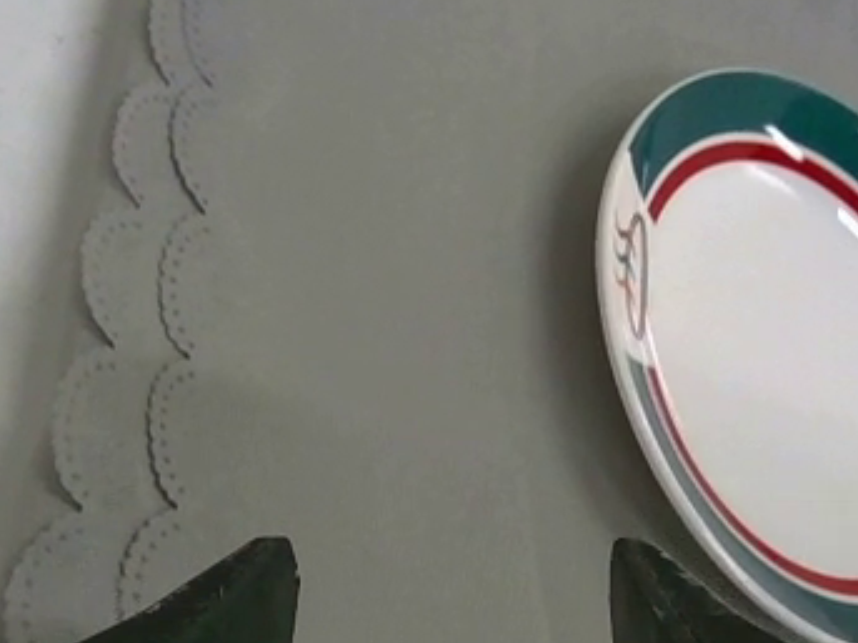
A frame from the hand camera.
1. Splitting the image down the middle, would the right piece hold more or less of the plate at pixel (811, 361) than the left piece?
More
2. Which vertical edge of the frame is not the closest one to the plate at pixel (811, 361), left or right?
Left
